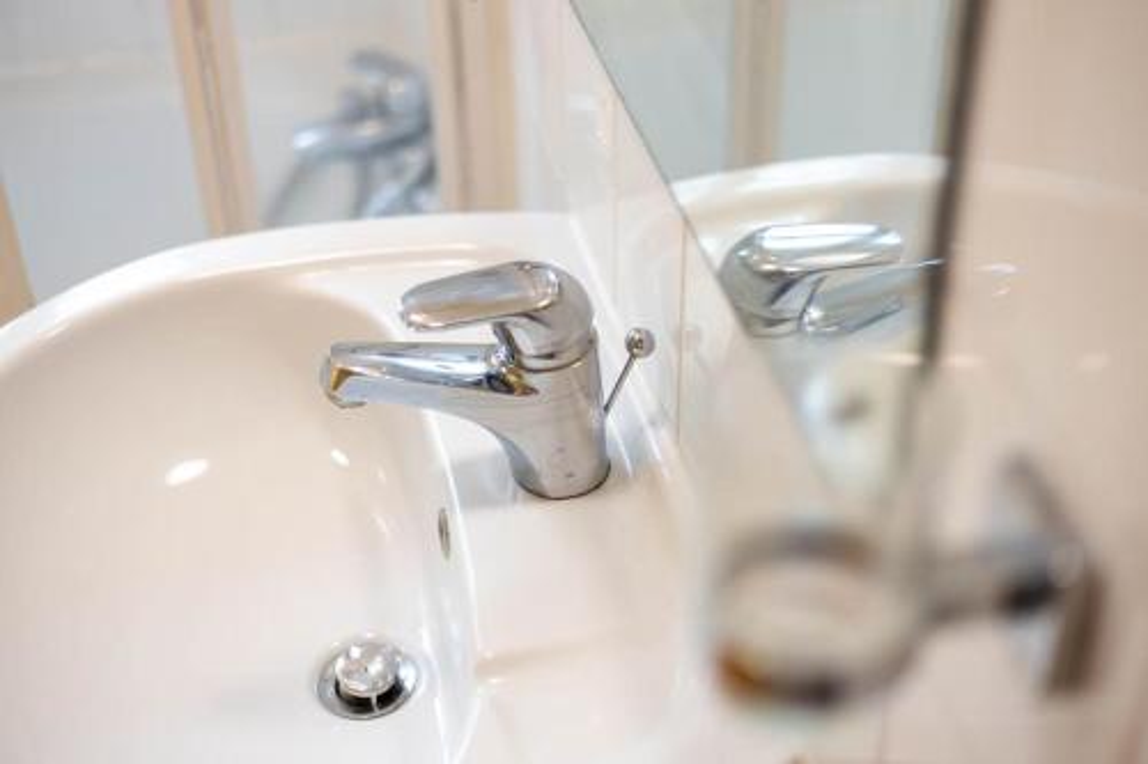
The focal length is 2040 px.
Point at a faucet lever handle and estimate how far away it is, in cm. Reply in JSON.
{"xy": [510, 308], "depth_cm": 106.1}
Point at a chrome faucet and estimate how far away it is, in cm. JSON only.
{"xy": [499, 372], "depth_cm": 108.8}
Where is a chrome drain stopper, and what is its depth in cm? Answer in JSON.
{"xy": [368, 680], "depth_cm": 113.1}
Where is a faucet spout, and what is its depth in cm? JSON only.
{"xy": [419, 375], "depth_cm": 110.0}
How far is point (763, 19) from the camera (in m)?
1.038
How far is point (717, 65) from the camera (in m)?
1.080
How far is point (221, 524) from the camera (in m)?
1.250
